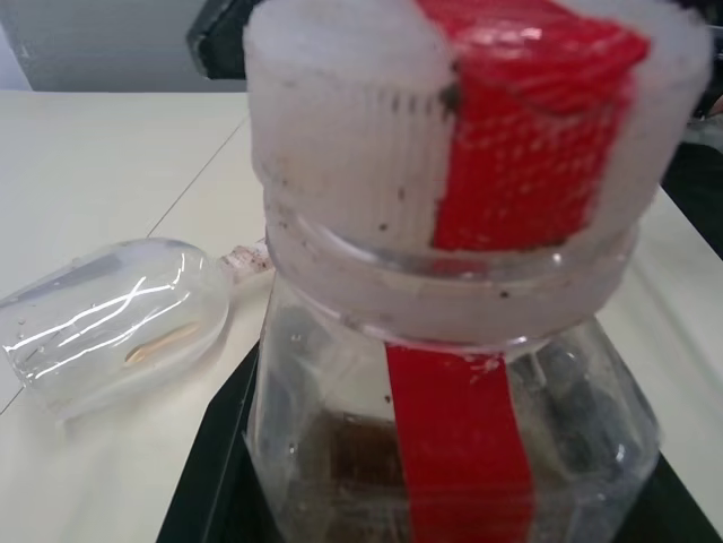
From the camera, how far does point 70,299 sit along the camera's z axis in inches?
7.93

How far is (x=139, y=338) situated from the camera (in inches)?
8.59

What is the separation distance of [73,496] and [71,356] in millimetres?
60

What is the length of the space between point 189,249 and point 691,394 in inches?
10.26

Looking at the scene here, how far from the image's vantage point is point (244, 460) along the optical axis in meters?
0.061

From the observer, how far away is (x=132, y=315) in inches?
8.40

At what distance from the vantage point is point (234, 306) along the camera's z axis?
0.867ft

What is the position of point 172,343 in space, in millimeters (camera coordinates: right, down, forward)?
(-98, 35, 229)

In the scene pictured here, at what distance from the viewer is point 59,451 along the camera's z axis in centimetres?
19.9

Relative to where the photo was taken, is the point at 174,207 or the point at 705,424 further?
the point at 174,207

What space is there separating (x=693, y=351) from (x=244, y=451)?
0.258m

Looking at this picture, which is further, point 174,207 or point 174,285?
point 174,207

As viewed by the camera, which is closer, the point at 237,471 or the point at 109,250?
the point at 237,471

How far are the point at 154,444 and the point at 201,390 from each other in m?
0.032

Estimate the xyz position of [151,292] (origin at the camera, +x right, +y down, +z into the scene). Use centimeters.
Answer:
(-10.3, 0.8, 21.7)

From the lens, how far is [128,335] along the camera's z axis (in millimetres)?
215

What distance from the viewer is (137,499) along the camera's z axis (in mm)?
183

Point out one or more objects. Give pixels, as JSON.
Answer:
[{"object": "wine glass", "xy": [114, 321]}]
